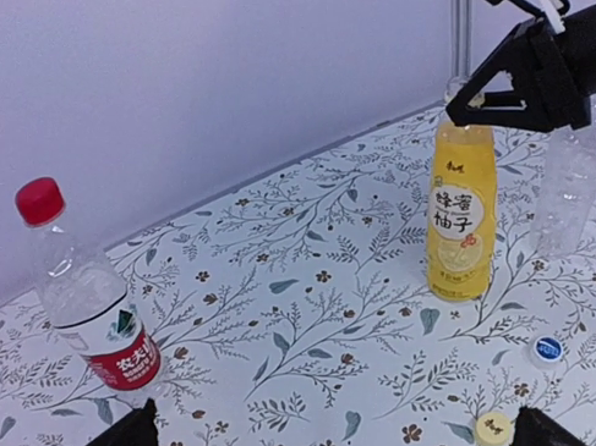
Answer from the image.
If a reach ended at the red cap near (39, 201) instead of the yellow cap near (493, 427), which way must the arm go to fix it, right or left?
right
Relative to the gripper, which way, right or left in the camera view, is the yellow cap near (493, 427)'s sideways misalignment?
right
